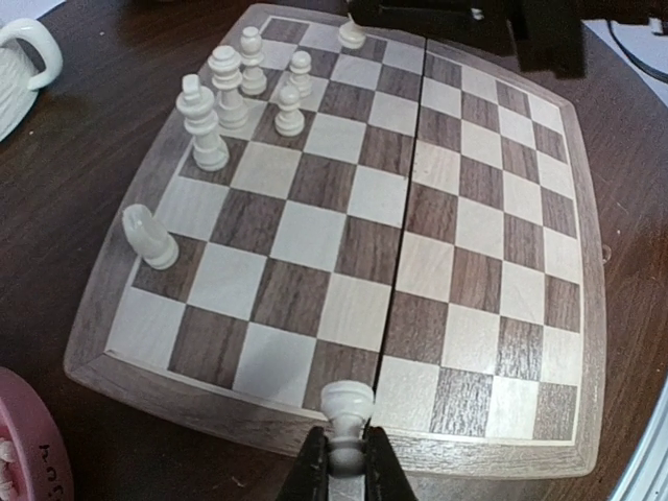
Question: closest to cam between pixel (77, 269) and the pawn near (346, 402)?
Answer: That's the pawn near (346, 402).

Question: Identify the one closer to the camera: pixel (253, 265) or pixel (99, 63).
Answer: Looks like pixel (253, 265).

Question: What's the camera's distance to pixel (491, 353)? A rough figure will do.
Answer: It's 16 cm away.

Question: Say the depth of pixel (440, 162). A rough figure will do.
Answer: About 19 cm.

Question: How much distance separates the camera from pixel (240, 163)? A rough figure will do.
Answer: About 17 cm from the camera.

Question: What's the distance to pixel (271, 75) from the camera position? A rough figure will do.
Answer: About 20 cm.

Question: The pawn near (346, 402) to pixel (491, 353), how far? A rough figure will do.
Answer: About 10 cm, straight-line.

